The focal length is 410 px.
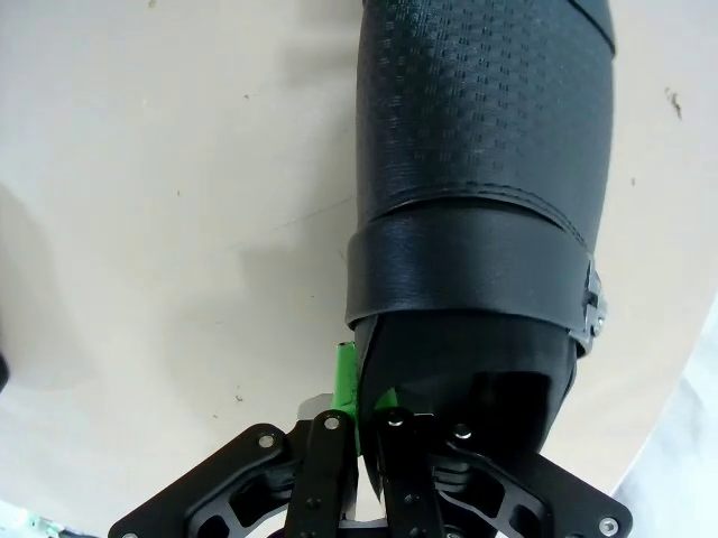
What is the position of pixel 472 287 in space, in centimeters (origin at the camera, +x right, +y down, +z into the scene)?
(2.6, 0.2, 9.0)

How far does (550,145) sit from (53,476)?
490mm

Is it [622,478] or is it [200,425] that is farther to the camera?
[622,478]

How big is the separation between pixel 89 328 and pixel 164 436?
0.309 ft

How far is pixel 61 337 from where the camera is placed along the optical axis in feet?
0.68

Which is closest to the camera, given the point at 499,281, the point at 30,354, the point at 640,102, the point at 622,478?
the point at 499,281

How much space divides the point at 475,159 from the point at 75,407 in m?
0.30

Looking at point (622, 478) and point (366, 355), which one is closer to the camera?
point (366, 355)

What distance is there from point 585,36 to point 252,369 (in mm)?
213

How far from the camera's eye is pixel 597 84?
102 millimetres

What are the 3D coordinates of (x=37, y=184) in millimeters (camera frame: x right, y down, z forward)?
(-166, -49, 159)

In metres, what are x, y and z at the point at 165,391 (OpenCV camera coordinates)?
(-0.119, 0.069, 0.223)

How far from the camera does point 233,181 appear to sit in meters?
0.16

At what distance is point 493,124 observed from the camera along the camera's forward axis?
9.2cm

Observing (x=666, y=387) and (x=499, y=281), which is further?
(x=666, y=387)

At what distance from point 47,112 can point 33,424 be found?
27.5cm

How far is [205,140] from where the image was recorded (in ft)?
0.50

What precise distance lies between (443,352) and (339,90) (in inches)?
4.18

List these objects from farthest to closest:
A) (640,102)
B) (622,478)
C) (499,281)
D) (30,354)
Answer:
(622,478) → (30,354) → (640,102) → (499,281)

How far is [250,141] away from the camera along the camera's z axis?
15.4 cm

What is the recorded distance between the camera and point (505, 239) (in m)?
0.09

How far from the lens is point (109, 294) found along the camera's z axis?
190mm

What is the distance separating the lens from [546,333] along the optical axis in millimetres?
93
